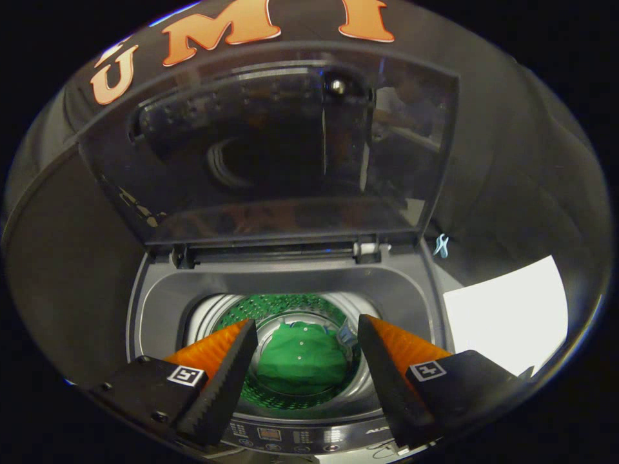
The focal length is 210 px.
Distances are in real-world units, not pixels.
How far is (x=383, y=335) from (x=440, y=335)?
0.289 feet

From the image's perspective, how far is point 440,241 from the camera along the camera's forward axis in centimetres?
83.9

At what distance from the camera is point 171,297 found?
20.0cm

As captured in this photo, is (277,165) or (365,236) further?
(365,236)

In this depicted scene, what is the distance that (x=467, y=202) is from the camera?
663 millimetres

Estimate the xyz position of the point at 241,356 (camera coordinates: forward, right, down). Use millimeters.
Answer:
(103, -41, 87)

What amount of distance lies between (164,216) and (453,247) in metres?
1.07

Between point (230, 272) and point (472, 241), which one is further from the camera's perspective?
point (472, 241)

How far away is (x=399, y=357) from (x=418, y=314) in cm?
10.4

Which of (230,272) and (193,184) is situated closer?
(193,184)

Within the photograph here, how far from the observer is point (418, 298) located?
172 millimetres

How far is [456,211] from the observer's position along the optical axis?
2.354ft

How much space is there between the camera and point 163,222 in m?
0.19

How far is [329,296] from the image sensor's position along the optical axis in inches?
9.19

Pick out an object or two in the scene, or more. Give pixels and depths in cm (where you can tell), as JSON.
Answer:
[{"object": "drum", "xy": [210, 316], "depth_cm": 21.5}, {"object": "grey top-loading washing machine", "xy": [287, 276], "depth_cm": 20.6}, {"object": "green garment", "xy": [300, 360]}, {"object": "small light-blue clip", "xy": [440, 245], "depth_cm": 83.7}, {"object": "white sheet", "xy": [507, 313]}]

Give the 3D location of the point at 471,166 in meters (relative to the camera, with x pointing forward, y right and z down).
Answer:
(0.558, 0.578, -0.277)

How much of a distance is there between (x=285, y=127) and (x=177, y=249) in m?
0.18

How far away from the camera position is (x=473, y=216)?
680 millimetres
